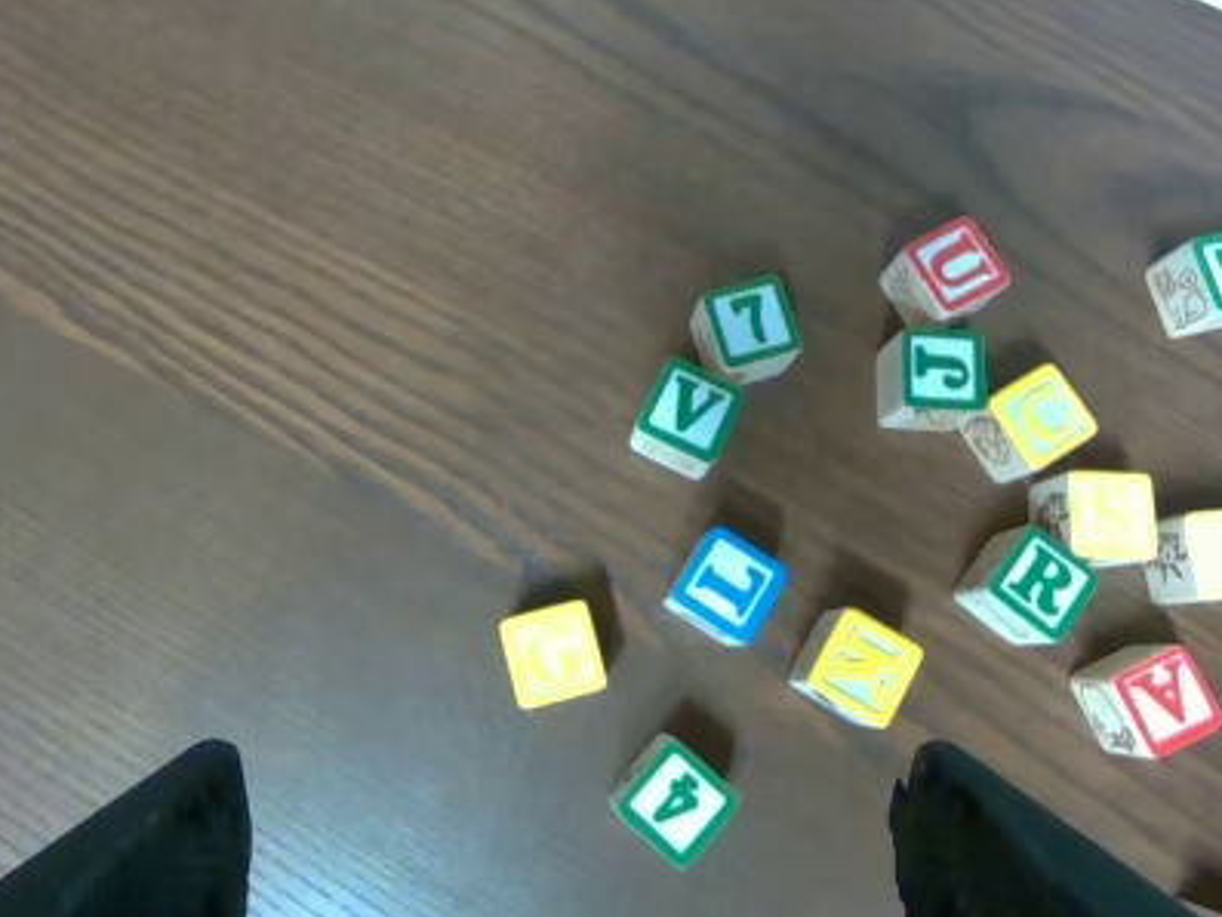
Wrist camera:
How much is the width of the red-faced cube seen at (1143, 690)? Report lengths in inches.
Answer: Roughly 1.5 in.
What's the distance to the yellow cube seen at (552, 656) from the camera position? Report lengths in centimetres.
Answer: Roughly 33.0 cm from the viewpoint.
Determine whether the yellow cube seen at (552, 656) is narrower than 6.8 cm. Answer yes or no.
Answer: yes
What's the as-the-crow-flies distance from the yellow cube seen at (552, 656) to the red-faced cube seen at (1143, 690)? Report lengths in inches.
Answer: Approximately 7.8 in.
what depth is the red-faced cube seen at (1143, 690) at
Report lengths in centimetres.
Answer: Maybe 33.2 cm.
